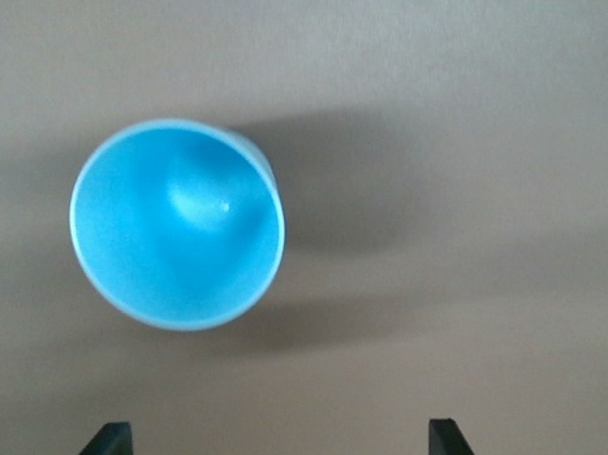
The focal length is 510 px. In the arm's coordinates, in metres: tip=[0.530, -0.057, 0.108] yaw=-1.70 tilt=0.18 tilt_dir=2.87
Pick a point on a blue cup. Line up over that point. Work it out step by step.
Blue cup: at (177, 215)
Where the gripper would land: (298, 293)
Offset right in the image ≈ -0.060 m
Offset up in the image ≈ 0.045 m
Image right, in the arm's axes = (cos(yaw), sin(yaw)) = (cos(-1.70), sin(-1.70)) = (-0.129, -0.992)
Image up, in the arm's axes = (-sin(yaw), cos(yaw)) = (0.992, -0.129)
Move = offset right × image right + offset up × image up = -0.060 × (-0.129, -0.992) + 0.045 × (0.992, -0.129) = (0.052, 0.054) m
Goal = tip + move = (0.530, -0.057) + (0.052, 0.054) = (0.582, -0.003) m
Distance to move = √(0.052² + 0.054²) = 0.075 m
Lined up already (within 0.02 m)? 0.075 ≥ 0.02, so no
